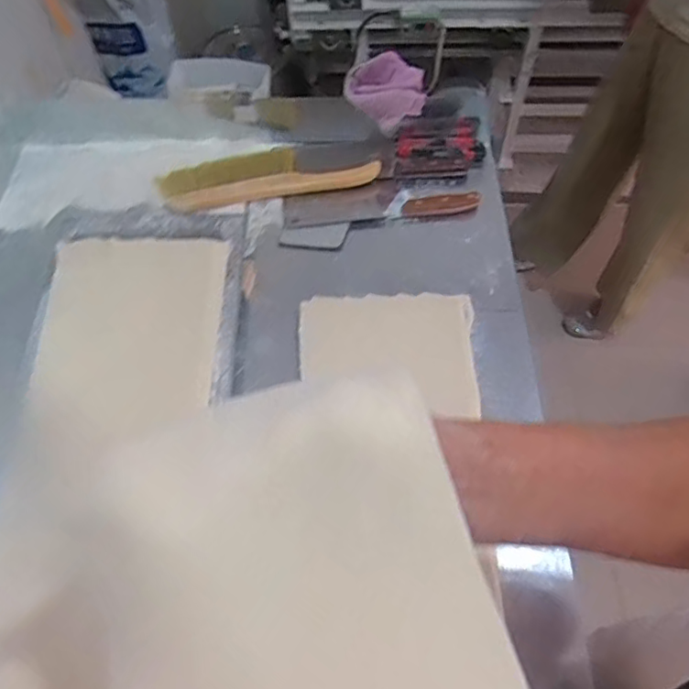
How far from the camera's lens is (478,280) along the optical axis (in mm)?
851

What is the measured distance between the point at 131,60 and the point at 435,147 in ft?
4.468

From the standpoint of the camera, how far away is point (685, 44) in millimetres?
1056

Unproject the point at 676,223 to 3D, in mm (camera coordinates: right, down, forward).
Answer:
(855, -312, 1490)

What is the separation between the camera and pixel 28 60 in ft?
3.355

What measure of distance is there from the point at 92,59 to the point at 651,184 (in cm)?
134.1

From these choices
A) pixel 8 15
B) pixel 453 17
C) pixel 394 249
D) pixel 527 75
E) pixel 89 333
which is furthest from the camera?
pixel 527 75

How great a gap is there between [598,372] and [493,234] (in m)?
1.335

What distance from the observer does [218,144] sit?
101.3 cm

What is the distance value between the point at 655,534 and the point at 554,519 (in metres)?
0.057

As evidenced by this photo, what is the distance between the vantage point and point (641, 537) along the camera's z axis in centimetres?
32.3

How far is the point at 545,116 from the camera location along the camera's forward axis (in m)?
2.080

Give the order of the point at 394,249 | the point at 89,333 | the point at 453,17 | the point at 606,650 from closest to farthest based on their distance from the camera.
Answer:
the point at 606,650 → the point at 89,333 → the point at 394,249 → the point at 453,17

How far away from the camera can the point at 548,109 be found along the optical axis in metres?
2.065

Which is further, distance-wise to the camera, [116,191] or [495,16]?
[495,16]

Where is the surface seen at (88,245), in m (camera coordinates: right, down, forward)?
(-0.363, -0.141, 0.821)

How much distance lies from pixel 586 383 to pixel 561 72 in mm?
1113

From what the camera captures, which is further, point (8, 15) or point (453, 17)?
point (453, 17)

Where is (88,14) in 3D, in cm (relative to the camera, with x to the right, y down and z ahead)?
(-76.8, -99.0, 173.6)

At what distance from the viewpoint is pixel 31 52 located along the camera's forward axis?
1046mm

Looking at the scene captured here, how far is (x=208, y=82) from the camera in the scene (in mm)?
971

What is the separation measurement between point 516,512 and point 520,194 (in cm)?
222.2

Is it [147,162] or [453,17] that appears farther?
[453,17]
